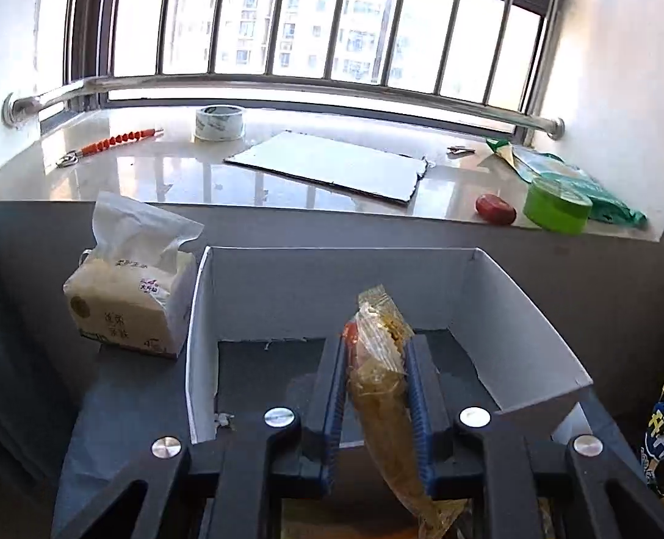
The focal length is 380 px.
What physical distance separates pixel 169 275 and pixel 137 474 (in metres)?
0.325

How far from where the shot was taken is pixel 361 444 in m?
0.191

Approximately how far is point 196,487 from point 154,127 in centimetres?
75.4

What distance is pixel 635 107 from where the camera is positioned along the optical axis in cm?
54.3

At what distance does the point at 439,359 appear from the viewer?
16.07 inches

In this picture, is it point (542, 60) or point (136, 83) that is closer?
point (136, 83)

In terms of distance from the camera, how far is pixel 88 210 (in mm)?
388

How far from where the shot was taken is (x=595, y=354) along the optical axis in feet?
2.211

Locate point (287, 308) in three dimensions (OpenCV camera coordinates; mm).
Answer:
(-46, 40, 383)

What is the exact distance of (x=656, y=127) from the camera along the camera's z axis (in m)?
0.492

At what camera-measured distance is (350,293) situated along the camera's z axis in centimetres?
38.5

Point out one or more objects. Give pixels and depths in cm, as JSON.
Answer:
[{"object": "pale stone sill", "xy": [201, 174], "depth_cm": 48.1}]

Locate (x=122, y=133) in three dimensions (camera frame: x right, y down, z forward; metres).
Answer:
(-0.413, -0.252, 0.613)

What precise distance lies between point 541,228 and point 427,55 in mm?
499

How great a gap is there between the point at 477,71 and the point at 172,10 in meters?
0.717

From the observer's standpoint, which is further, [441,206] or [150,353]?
[441,206]

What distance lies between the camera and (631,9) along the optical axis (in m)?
0.472

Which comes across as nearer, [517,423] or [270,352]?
[517,423]
